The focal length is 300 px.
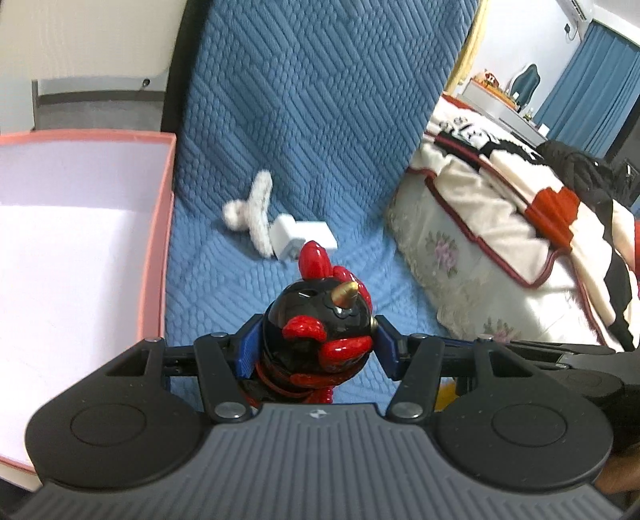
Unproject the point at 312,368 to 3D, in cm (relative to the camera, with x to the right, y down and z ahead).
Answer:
(-0.2, 4.5, 11.2)

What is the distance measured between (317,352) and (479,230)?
14.65 inches

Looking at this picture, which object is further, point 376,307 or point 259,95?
point 376,307

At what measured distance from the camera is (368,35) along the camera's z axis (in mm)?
318

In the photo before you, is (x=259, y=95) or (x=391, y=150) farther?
(x=391, y=150)

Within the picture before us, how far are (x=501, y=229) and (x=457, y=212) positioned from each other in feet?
0.257

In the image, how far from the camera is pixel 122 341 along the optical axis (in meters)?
0.245

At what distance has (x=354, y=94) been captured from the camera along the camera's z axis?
1.234 ft

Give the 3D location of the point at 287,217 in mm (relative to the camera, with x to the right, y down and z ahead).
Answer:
(-39, -44, 395)

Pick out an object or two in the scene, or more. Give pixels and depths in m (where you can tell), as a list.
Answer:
- white charger [304, 238]
- pink box [166, 224]
- blue quilted cover [300, 120]: 0.373 m
- floral lace cover [441, 255]
- fluffy white clip [256, 212]: 0.375 m

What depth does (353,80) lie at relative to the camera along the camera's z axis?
360 mm

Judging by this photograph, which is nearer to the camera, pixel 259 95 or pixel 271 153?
pixel 259 95

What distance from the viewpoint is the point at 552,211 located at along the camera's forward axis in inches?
14.83

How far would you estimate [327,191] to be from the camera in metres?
0.451

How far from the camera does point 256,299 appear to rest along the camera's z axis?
13.21 inches

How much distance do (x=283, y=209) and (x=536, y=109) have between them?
10.689 ft

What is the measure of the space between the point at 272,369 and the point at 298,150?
332mm

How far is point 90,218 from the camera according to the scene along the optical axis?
0.325 m
